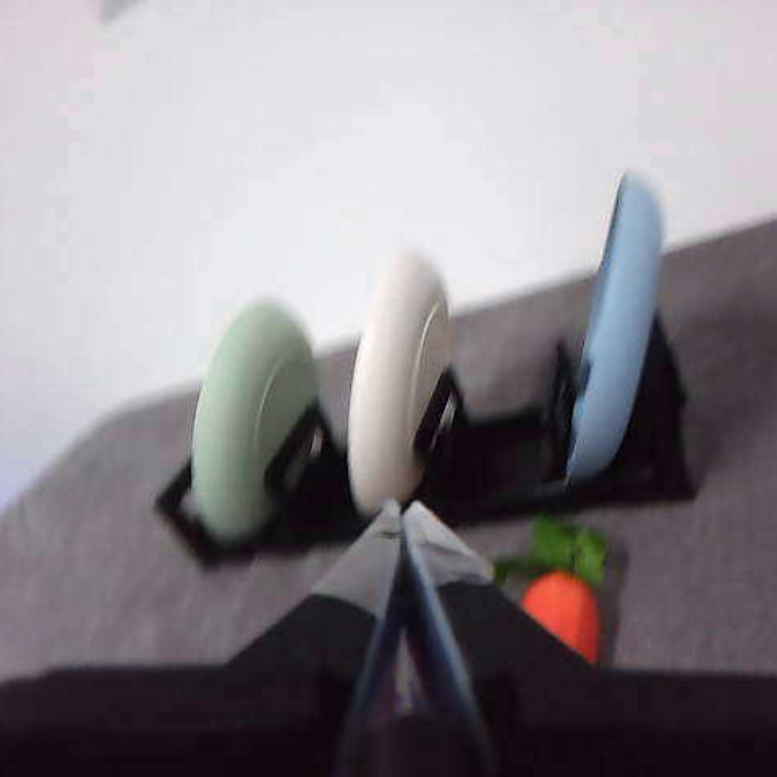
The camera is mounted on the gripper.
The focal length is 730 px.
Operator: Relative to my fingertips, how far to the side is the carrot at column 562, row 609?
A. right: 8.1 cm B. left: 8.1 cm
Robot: A
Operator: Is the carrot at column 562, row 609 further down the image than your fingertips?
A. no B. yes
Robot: B
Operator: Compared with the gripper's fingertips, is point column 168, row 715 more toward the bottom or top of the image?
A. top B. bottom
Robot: B
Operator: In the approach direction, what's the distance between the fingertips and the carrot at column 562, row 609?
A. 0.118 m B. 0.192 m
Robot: B
